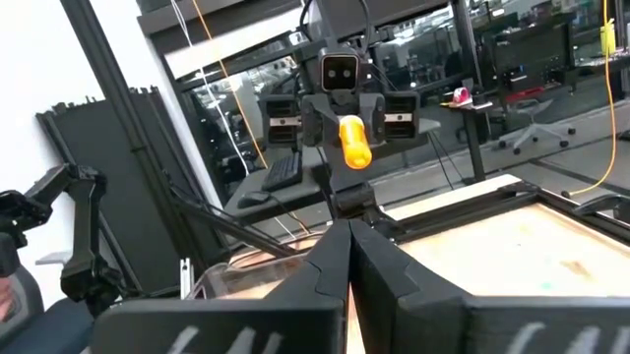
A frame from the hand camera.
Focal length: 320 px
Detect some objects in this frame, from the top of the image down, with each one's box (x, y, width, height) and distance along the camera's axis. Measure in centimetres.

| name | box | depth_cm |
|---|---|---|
| black monitor | [484, 16, 91, 79] | 201.6 |
| yellow bottle | [600, 19, 16, 36] | 232.4 |
| office chair | [498, 98, 78, 56] | 344.4 |
| black keyboard | [262, 152, 40, 40] | 122.7 |
| black computer mouse | [237, 192, 34, 16] | 105.4 |
| clear plastic container | [187, 255, 117, 44] | 60.5 |

